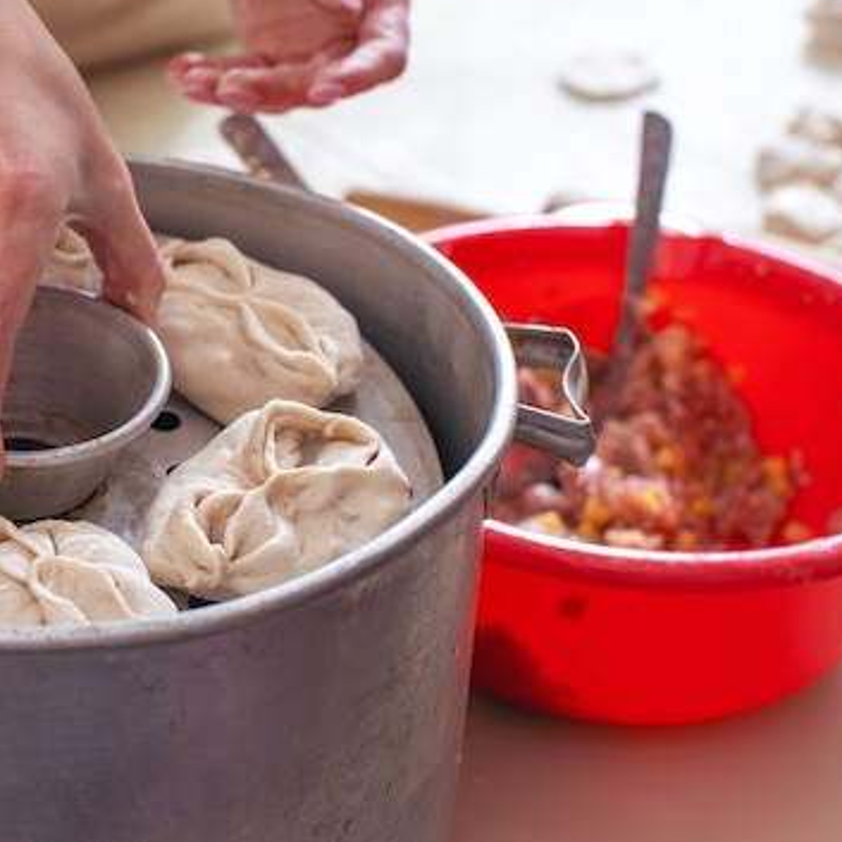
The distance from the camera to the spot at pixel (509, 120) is one hundred thirty centimetres.
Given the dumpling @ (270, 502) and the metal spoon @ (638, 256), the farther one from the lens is the metal spoon.
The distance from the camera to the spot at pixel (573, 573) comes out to seventy-seven centimetres.
